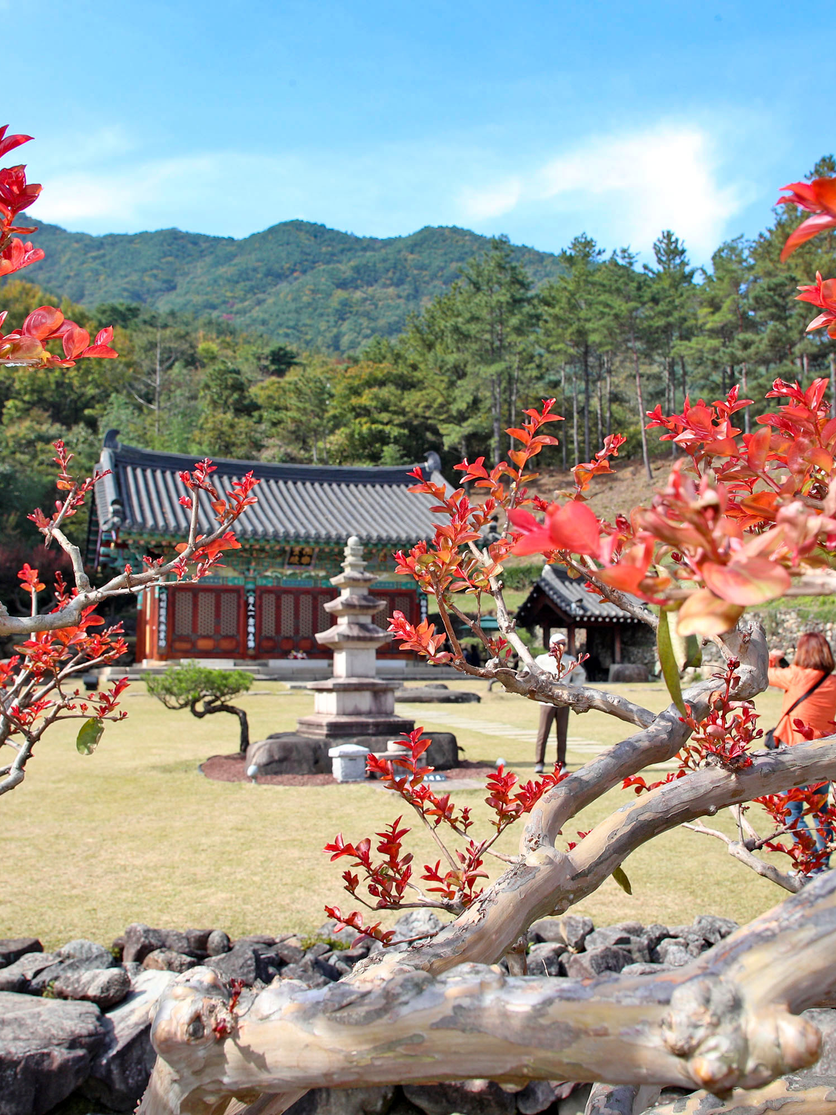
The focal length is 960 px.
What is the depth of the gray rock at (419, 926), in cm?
388.3
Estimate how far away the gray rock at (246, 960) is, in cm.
352.5
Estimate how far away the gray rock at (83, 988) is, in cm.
332.4
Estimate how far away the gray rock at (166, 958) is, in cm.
363.5
